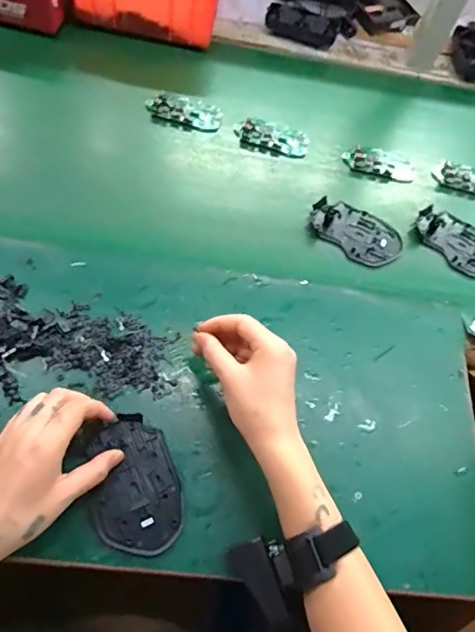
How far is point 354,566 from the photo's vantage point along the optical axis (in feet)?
1.173

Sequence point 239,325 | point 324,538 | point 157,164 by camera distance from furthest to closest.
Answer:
point 157,164, point 239,325, point 324,538

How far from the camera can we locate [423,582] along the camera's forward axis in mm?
428

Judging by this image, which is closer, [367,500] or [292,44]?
[367,500]

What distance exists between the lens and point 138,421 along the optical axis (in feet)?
1.462

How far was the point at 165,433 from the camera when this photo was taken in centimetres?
45.7

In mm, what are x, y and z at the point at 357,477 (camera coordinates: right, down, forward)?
(113, 153, 464)

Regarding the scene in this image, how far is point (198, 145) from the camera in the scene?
631 millimetres

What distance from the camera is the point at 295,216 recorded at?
1.964 feet

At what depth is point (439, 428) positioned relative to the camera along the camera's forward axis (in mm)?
500

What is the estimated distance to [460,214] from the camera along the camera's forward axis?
0.642m

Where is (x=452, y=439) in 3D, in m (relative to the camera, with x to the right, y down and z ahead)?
(0.217, 0.125, 0.496)

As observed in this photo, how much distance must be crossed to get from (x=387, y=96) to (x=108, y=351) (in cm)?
60.1

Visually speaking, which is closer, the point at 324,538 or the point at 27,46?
the point at 324,538

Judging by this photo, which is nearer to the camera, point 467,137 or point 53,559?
point 53,559

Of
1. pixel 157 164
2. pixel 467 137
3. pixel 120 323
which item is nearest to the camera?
pixel 120 323

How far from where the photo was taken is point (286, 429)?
1.297 feet

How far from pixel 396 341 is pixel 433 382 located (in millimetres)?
57

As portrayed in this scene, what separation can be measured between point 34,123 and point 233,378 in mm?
442

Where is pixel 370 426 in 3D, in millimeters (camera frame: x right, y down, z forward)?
(133, 112, 492)

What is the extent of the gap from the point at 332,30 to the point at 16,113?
18.80 inches

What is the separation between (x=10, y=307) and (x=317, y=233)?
35.1cm

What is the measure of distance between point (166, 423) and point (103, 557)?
122 millimetres
